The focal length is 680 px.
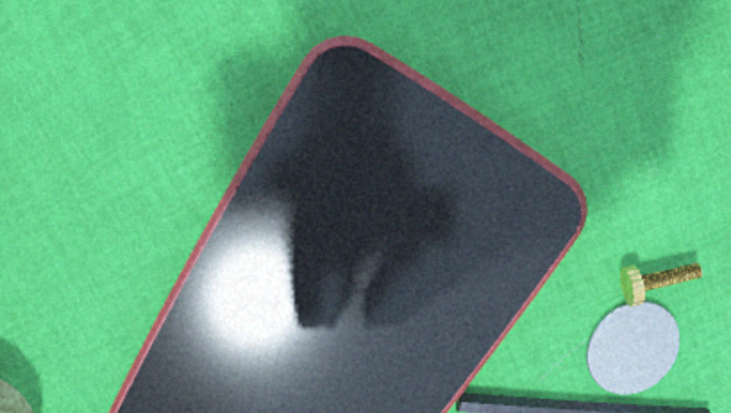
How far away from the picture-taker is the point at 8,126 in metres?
0.146

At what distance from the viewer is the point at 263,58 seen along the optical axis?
143mm

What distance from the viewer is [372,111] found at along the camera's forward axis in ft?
0.454

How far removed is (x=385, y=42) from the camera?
0.469ft

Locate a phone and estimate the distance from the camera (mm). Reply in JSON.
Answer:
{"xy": [331, 295], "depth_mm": 148}

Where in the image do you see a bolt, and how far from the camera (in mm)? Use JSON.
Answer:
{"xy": [655, 279], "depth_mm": 150}

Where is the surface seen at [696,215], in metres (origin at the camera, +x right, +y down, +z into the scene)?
(0.081, 0.001, 0.153)

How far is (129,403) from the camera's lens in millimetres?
154

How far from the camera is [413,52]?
144 mm

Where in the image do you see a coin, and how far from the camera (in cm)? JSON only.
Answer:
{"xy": [631, 347], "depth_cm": 15.8}

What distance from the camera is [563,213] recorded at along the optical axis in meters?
0.144

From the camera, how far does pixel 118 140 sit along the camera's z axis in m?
0.147
